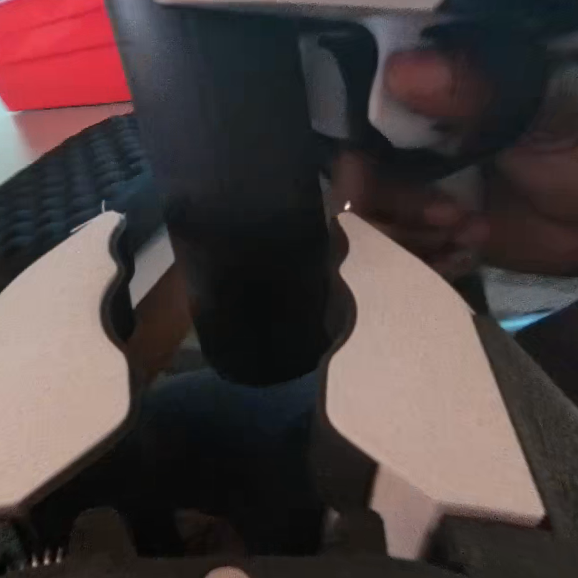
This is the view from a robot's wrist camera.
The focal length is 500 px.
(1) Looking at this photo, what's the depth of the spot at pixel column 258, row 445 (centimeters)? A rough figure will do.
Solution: 14cm
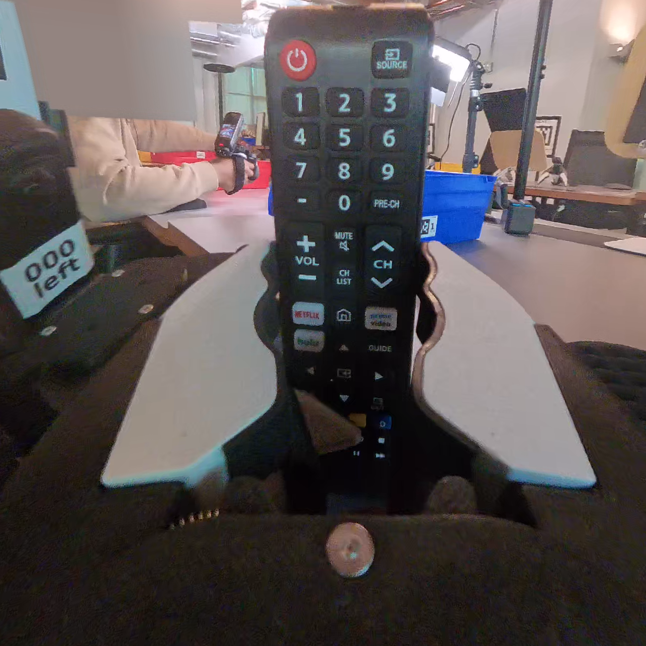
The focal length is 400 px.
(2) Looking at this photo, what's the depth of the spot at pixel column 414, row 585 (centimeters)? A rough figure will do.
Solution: 5cm
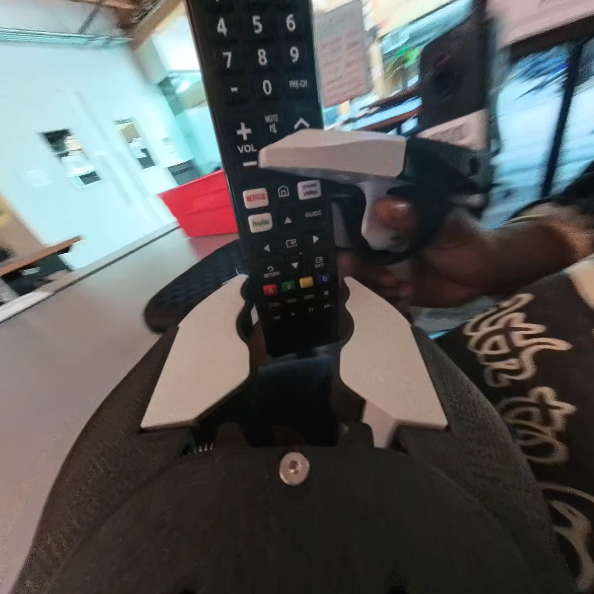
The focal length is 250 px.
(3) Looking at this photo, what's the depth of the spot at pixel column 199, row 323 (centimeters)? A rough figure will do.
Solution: 9cm
